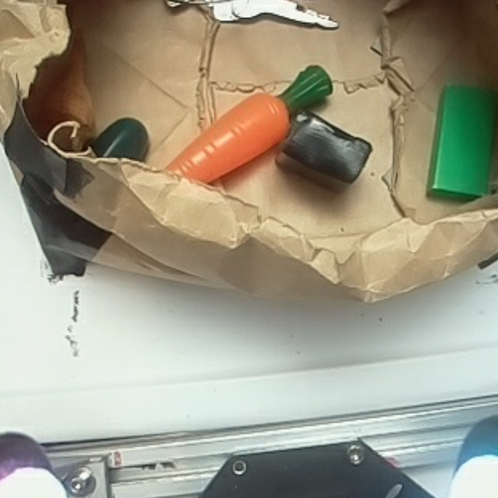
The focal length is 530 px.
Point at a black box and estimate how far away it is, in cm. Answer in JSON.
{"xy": [324, 147], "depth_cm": 25.4}
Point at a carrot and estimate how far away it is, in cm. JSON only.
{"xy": [235, 136], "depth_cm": 27.6}
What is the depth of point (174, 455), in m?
0.287
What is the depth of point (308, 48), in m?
0.305
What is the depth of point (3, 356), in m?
0.294
